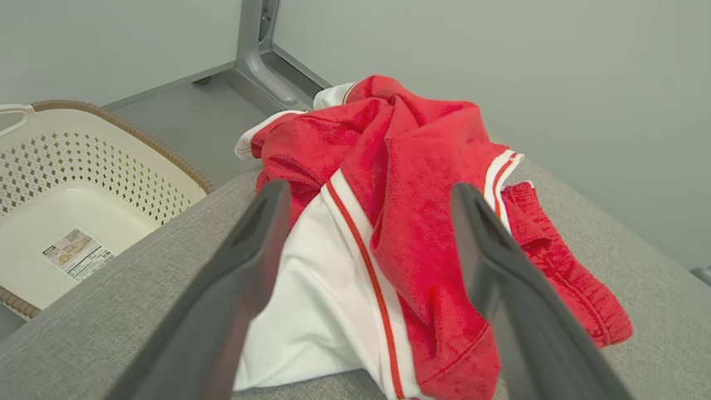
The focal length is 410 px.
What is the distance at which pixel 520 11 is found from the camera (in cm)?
60.9

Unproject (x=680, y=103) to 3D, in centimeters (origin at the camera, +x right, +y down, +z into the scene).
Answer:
(46.2, -13.7, 55.2)

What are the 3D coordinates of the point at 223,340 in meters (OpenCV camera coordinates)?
(-0.022, 0.023, 0.069)

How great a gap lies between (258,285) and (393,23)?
2.457 feet

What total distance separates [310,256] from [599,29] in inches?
23.07

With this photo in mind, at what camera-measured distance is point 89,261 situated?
55.3 cm

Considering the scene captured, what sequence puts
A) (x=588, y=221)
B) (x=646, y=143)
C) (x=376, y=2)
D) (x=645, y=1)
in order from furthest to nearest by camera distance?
(x=376, y=2)
(x=646, y=143)
(x=645, y=1)
(x=588, y=221)

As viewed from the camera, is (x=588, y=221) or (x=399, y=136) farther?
(x=588, y=221)

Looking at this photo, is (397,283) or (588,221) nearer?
(397,283)

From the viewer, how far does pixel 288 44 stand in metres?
0.91

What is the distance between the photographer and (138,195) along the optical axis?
600 mm

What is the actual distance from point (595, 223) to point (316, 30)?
0.68 metres

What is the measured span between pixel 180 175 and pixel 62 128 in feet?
0.59

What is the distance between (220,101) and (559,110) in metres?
0.67

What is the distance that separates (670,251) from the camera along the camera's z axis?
2.169ft

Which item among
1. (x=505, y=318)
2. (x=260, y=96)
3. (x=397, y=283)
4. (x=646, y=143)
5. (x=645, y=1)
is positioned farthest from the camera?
(x=260, y=96)

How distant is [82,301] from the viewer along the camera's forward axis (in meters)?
0.22

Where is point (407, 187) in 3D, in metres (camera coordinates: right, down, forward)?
(0.026, -0.006, 0.196)

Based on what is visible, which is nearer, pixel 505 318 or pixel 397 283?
pixel 505 318

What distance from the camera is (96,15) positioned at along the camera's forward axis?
1.722 ft

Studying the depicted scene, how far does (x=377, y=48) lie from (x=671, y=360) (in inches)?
26.43

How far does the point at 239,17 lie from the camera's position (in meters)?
0.76

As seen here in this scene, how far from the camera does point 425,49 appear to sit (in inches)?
28.65
